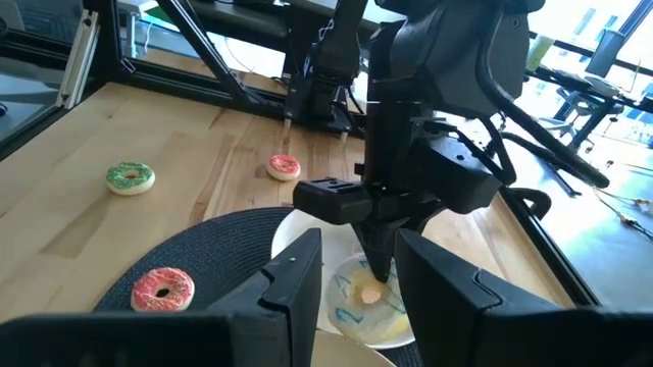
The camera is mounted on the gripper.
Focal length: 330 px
If this image had been mistakenly mirrored left-to-right, on which side of the pale donut at (368,316) would the green sprinkled donut at (130,176) appear, right or left?
Answer:
right
After a left-right flip of the image, is the pale donut at (368,316) to the right or left of the red sprinkled donut at (164,290)?
Answer:
left
Should a hand pushing the red sprinkled donut at (164,290) toward the gripper rest on its right side, camera's view?
Answer:
no
